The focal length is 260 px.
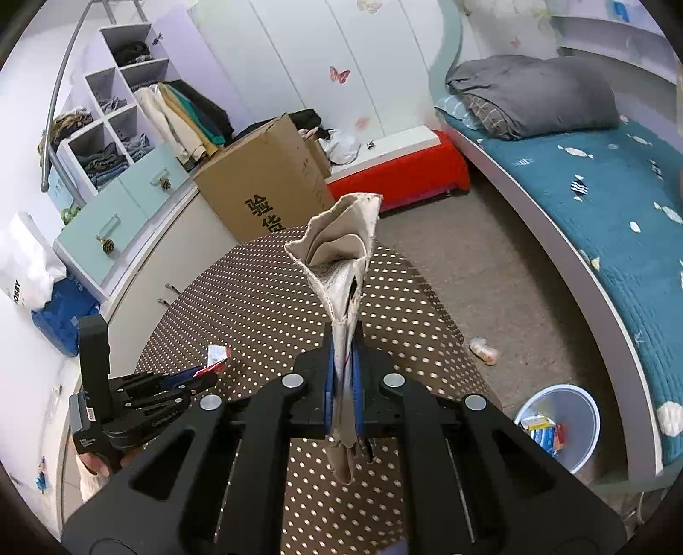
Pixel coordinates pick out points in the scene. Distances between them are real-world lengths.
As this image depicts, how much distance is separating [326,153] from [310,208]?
1.541ft

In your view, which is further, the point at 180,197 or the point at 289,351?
the point at 180,197

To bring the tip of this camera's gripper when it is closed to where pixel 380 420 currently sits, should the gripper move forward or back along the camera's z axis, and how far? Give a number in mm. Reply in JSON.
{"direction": "back", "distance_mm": 64}

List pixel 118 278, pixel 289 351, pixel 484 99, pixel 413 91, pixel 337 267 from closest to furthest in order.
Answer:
pixel 337 267
pixel 289 351
pixel 118 278
pixel 484 99
pixel 413 91

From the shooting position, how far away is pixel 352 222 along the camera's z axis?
0.13m

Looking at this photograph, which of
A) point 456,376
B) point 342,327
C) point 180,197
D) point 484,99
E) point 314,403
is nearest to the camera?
point 314,403

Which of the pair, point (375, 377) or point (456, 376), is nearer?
point (375, 377)

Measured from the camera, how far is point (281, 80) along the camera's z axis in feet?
4.17

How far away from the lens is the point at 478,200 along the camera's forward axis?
52.29 inches

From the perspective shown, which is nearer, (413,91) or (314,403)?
(314,403)

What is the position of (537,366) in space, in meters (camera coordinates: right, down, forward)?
(0.651, 0.347, 0.657)

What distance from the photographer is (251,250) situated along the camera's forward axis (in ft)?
1.57

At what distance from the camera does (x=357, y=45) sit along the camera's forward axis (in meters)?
1.13

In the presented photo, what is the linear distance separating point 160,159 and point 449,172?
146.9cm

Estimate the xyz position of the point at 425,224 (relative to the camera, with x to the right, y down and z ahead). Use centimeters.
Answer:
(44.8, -21.1, 137.7)

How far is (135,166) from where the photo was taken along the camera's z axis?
2.575 ft

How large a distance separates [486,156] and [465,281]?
0.55 metres

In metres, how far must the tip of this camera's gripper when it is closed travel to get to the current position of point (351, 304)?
0.03

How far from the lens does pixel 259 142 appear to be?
0.89m

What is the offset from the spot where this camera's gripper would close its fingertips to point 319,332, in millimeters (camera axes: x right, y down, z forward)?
(-27, 38, 148)

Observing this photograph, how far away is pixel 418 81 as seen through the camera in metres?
1.26

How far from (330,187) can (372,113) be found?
22.13 inches

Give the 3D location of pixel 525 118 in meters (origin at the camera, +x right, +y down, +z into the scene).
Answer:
(0.752, -0.599, 0.771)

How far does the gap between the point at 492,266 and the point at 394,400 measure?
113.5 cm

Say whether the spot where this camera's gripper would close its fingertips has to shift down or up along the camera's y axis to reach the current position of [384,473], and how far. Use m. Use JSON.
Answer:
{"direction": "down", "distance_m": 0.123}

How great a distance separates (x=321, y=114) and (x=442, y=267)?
3.742ft

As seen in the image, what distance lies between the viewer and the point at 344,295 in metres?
0.11
